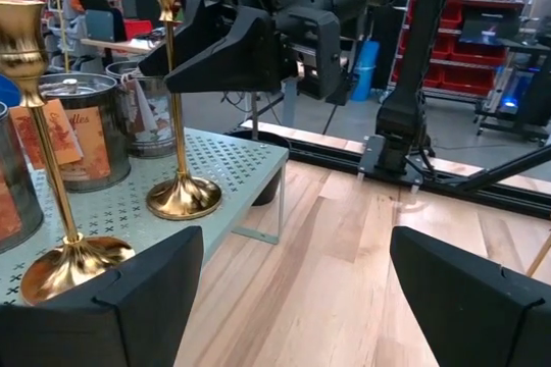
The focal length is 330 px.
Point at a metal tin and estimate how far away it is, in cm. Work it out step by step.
Pixel: (85, 92)
Endpoints: (76, 73), (98, 189)
Size in pixels = √((98 - 76)² + (189 - 73)²) = 118 px
Physical size ≈ 11.0 cm
Depth = focal length · physical size / size in pixels = 330 · 11.0 / 118 = 30.8 cm
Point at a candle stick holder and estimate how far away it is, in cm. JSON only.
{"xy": [5, 20], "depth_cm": 13.7}
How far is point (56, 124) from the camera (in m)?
0.26
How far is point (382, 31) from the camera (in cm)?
368.6
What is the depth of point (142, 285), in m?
0.07
